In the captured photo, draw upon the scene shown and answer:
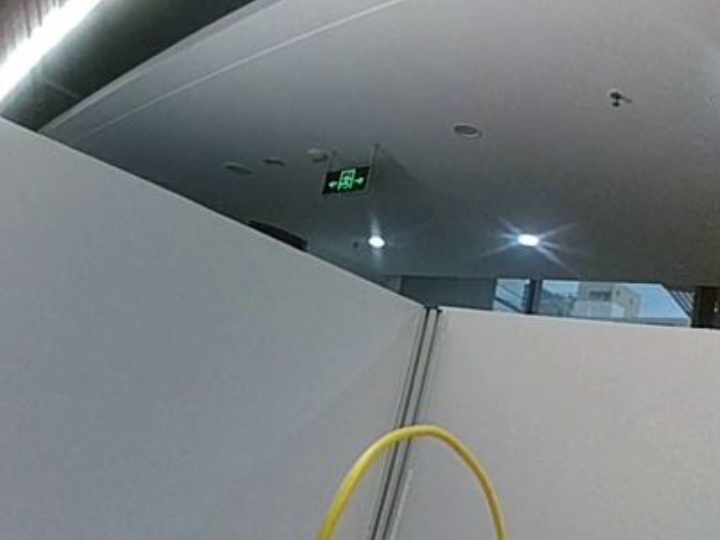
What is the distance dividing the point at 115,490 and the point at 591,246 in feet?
11.701

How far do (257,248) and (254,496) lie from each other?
0.381 meters

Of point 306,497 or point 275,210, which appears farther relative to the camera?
point 275,210

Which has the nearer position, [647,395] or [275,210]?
[647,395]

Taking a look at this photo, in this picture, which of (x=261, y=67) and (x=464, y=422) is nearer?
(x=464, y=422)

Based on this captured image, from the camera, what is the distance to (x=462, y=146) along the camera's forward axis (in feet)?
9.646

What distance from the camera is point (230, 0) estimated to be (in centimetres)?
272.8

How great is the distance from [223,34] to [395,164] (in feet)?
4.105

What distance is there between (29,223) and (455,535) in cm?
84.6

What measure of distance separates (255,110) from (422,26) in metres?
1.298

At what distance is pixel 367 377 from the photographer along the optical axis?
3.480ft

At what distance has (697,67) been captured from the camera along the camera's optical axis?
1.823 meters

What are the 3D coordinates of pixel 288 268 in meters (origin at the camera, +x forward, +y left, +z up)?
(0.926, 0.110, 0.003)

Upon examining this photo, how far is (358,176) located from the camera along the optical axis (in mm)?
3647

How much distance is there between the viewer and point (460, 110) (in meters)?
2.610

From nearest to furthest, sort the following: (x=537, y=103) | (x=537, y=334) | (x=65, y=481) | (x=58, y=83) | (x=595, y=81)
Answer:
(x=65, y=481)
(x=537, y=334)
(x=595, y=81)
(x=537, y=103)
(x=58, y=83)

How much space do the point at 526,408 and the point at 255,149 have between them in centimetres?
296.4

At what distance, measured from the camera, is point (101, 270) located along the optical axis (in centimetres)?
70.3

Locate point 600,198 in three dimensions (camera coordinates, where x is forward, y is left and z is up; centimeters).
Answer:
(307.3, -129.4, 38.0)

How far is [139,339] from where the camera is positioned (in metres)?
0.740

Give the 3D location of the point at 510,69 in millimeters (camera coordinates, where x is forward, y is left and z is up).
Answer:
(2210, -591, 769)

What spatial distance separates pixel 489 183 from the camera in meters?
3.271

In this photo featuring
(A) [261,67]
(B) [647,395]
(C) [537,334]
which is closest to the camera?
(B) [647,395]
